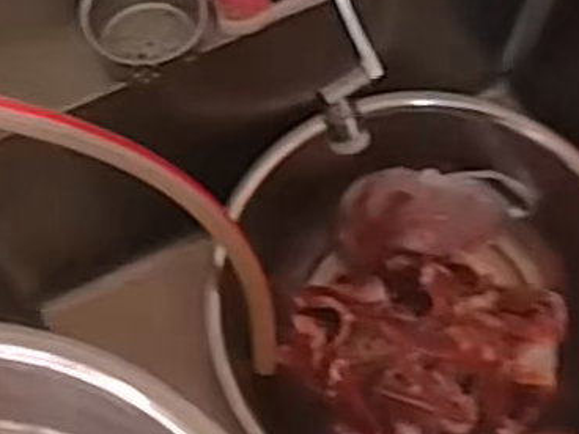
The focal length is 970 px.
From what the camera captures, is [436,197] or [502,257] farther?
[502,257]

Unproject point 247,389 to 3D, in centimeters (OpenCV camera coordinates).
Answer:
(-3.4, 14.2, 80.0)

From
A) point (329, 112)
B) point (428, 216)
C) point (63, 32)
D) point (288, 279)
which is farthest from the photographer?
point (288, 279)

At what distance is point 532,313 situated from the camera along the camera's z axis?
0.779 metres

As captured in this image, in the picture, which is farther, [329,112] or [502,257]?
[502,257]

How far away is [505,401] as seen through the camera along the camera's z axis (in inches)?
30.71

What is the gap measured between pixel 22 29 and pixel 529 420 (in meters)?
0.488

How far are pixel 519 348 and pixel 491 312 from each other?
3.6cm

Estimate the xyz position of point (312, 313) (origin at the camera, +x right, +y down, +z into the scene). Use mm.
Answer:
(18, 77, 774)

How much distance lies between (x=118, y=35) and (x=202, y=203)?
5.19 inches

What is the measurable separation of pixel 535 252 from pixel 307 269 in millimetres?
203

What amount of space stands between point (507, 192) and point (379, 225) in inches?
5.58

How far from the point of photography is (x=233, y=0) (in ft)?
2.074

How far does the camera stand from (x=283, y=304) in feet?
2.787

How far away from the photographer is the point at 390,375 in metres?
0.764

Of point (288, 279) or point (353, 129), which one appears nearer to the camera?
point (353, 129)

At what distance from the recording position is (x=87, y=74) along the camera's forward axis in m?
0.692

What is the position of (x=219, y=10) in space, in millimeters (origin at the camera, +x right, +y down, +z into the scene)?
(-45, -135, 636)

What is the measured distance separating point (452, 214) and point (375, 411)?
0.557 feet

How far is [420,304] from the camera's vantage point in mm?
789

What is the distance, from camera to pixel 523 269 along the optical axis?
864 millimetres

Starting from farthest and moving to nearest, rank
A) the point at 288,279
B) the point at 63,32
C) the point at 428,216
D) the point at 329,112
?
the point at 288,279 → the point at 428,216 → the point at 63,32 → the point at 329,112

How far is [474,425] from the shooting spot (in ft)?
2.571
